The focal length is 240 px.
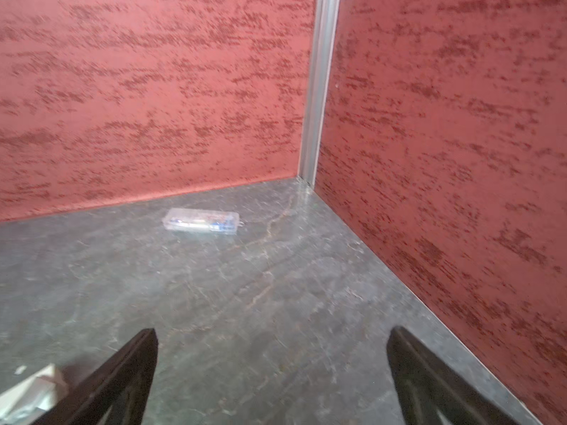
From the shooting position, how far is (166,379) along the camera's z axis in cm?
22.9

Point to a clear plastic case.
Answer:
(201, 221)

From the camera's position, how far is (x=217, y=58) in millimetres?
423

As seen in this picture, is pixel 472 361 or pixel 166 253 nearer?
pixel 472 361

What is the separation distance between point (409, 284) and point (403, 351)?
14.20 inches

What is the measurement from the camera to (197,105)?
1.463 ft

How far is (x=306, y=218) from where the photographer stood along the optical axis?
45.6 centimetres

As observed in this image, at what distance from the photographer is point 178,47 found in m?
0.389

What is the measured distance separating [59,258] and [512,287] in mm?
583

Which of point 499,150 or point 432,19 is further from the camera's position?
point 432,19

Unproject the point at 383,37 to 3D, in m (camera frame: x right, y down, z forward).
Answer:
(0.151, -0.247, 0.368)

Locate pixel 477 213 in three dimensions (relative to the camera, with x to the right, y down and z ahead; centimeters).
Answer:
(22.5, 0.1, 29.5)

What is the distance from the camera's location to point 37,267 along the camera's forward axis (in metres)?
0.317

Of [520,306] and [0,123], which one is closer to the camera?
[520,306]

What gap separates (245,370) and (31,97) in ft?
1.581

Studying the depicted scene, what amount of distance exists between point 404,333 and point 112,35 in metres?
0.497

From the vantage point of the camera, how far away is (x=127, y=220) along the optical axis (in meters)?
0.412

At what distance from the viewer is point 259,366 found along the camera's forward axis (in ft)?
0.811
